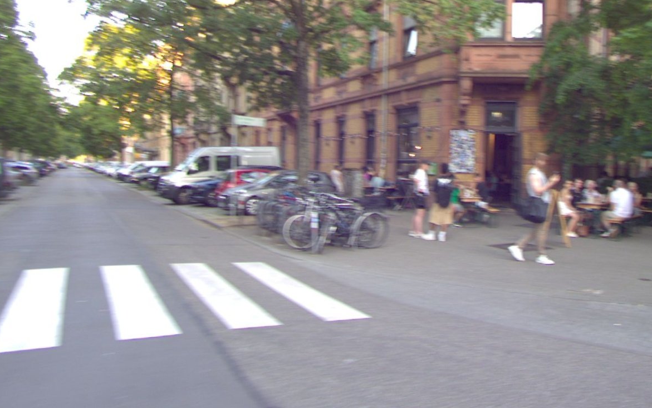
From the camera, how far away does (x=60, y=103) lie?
69.6m

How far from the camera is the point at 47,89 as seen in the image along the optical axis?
67913mm

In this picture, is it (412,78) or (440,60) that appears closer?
(440,60)

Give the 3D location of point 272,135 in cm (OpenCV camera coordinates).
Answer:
(-328, -411, 3427)

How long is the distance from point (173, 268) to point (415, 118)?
16.8 meters

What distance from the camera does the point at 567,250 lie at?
10221mm

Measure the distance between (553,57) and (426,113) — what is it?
575 cm

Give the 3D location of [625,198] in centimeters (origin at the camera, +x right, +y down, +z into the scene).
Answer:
(676, -12, 1216)

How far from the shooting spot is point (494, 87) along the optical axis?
17844mm

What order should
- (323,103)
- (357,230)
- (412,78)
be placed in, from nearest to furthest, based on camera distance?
(357,230)
(412,78)
(323,103)

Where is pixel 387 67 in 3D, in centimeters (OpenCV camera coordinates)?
(244, -517, 2147)

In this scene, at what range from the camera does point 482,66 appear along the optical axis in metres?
16.9

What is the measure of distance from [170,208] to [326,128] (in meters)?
9.09

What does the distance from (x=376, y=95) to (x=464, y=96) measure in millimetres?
5661

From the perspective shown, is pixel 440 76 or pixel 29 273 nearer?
pixel 29 273

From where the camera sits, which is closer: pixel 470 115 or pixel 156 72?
pixel 470 115

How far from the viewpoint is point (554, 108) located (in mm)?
17643

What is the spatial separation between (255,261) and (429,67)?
12181mm

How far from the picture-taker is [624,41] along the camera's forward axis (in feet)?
45.3

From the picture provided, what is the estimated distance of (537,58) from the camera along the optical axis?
582 inches

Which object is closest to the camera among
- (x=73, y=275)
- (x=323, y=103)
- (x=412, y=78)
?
(x=73, y=275)

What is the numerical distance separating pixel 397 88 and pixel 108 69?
1832 cm

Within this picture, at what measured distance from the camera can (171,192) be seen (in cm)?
2332
